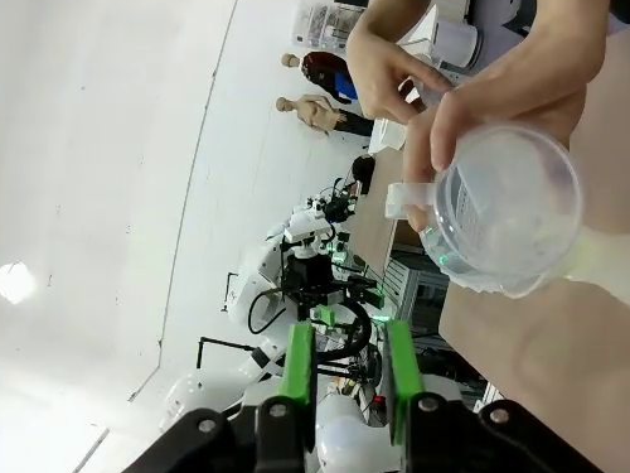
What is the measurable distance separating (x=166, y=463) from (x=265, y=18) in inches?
172.11

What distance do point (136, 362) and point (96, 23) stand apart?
11.070ft

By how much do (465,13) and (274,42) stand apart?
5.784 feet

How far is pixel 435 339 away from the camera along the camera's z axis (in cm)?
193.7

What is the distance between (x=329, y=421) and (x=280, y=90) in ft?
11.766

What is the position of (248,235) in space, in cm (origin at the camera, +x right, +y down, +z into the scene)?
(-61.0, -1.1, 417.6)

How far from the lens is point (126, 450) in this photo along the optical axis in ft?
9.787

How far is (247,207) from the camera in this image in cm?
413.8

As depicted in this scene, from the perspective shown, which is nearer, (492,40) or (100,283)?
(492,40)

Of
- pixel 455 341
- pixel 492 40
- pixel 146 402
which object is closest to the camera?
pixel 455 341

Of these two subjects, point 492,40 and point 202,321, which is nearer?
point 492,40

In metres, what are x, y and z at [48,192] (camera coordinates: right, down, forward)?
(-2.631, -0.428, 3.963)

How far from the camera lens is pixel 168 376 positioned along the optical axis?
4.217 meters

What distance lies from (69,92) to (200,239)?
6.465 ft

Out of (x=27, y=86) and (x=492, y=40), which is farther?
(x=27, y=86)

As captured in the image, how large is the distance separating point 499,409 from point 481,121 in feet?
0.674

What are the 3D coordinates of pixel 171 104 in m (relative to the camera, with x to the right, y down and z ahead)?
(-1.324, -1.214, 3.951)

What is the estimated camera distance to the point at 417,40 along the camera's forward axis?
194.7cm

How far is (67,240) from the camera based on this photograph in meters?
4.037

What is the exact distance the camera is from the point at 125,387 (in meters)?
3.873

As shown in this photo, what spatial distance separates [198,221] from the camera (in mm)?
4118

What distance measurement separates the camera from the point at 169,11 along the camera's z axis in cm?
384.5

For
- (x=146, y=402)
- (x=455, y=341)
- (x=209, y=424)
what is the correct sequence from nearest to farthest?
(x=209, y=424) → (x=455, y=341) → (x=146, y=402)
